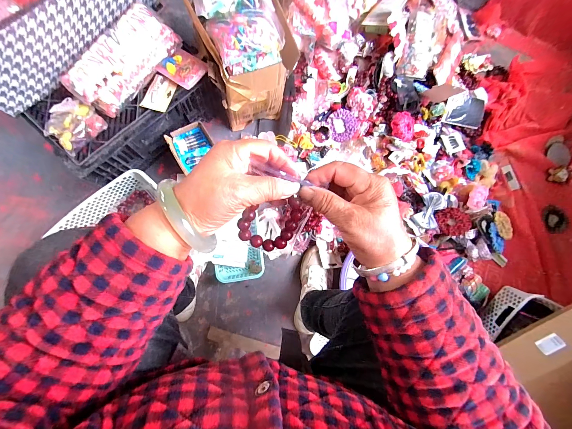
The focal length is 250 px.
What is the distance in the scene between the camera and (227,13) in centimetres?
49.8

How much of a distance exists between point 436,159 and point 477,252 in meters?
0.320

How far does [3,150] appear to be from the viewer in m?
0.681

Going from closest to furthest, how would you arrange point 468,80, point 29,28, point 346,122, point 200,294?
point 29,28 → point 200,294 → point 346,122 → point 468,80

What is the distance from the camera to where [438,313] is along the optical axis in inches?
8.46

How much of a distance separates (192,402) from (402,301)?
0.610 ft

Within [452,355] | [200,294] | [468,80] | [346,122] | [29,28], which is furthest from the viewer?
[468,80]

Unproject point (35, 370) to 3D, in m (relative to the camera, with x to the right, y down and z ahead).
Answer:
(-0.181, 0.113, 0.183)

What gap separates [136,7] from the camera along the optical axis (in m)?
0.518

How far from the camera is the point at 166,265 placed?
20.5 cm

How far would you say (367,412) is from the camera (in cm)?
22.7

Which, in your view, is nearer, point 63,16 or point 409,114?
point 63,16

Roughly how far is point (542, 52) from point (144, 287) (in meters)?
1.545

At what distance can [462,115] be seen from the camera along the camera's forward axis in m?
0.885

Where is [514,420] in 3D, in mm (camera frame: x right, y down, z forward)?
(194, 175, 215)

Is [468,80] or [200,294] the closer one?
[200,294]

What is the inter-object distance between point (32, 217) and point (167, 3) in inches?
29.91

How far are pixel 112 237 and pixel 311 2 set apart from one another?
2.954 ft

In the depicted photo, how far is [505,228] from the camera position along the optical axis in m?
0.848

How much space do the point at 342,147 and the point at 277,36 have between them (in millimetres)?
388

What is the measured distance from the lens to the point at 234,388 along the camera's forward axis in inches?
8.59

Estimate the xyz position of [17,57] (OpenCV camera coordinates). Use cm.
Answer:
(-46.2, -27.1, 43.7)
